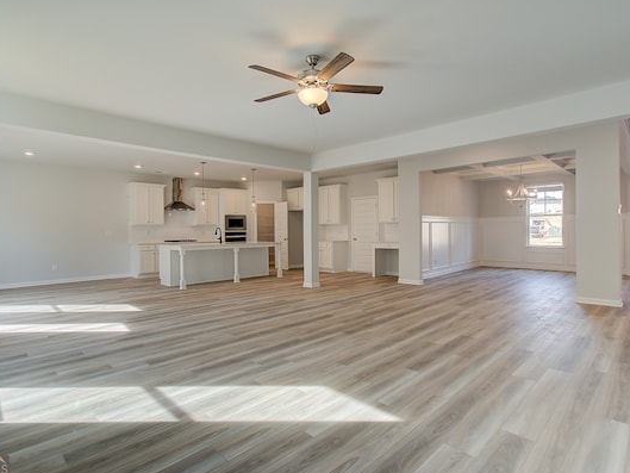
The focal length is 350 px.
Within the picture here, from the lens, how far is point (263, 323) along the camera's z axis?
4.54 meters

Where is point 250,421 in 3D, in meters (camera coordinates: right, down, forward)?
(-0.41, 1.17, 2.23)

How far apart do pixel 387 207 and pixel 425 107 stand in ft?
14.5

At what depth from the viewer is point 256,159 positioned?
6594mm

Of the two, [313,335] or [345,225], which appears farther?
[345,225]

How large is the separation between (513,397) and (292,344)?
2.04 meters

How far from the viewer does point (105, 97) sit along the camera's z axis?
4138 mm

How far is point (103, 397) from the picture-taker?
2.58m

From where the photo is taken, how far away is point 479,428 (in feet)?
6.91

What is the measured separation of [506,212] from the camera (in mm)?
10578

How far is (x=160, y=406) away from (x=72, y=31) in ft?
9.78

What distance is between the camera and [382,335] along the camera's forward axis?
155 inches

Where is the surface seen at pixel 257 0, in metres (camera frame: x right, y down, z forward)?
(-0.40, -1.66, 2.43)

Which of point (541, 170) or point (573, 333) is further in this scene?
point (541, 170)

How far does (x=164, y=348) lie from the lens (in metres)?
3.62

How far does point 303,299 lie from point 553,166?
6241 mm

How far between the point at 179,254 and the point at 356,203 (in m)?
4.97

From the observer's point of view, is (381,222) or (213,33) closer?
(213,33)

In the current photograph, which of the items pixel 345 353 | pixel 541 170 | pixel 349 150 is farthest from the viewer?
pixel 541 170

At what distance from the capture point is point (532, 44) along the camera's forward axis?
3.02m

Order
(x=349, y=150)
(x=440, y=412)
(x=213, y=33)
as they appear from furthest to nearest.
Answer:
(x=349, y=150), (x=213, y=33), (x=440, y=412)

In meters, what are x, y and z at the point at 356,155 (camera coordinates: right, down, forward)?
(0.81, -1.58, 6.77)

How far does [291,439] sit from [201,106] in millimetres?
4003
